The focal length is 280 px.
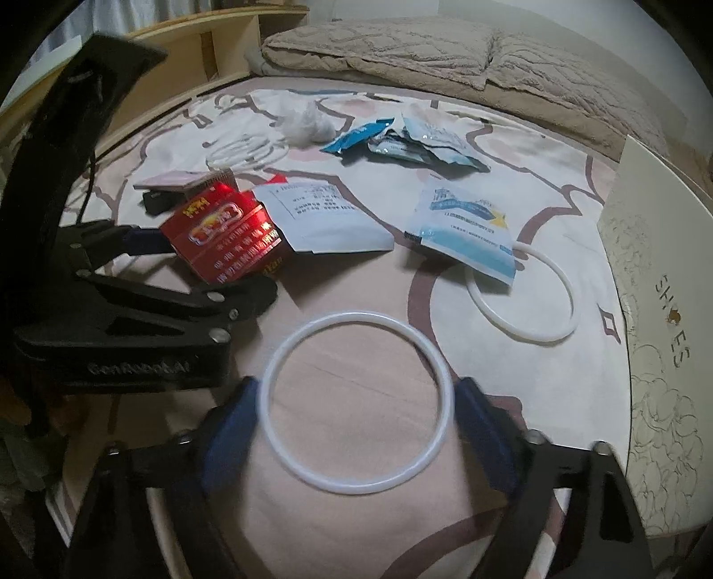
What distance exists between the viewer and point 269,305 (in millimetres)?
139

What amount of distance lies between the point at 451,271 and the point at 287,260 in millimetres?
94

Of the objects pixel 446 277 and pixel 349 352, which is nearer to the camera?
pixel 349 352

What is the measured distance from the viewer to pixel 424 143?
22.3 centimetres

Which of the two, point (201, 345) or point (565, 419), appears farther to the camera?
point (565, 419)

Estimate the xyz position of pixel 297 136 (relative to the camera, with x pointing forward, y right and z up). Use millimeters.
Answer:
(259, -69, 191)

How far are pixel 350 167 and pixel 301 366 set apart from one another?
191 millimetres

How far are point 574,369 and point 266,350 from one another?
0.531 ft

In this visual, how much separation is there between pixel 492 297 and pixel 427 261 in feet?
0.143

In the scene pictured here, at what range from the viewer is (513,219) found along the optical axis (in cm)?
18.9

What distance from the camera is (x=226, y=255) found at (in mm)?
131

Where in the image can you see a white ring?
(356, 403)

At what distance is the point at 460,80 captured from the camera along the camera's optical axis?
47.8 cm

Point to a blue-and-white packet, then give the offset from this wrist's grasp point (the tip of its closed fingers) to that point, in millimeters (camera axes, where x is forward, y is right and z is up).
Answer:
(463, 227), offset (18, 59, 83)

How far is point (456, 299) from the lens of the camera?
0.141m

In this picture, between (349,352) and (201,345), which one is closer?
(201,345)

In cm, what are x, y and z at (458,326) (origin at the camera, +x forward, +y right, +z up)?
(13.2, 4.9, -0.9)

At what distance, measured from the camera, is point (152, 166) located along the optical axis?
0.259m

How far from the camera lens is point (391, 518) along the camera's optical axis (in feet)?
0.267
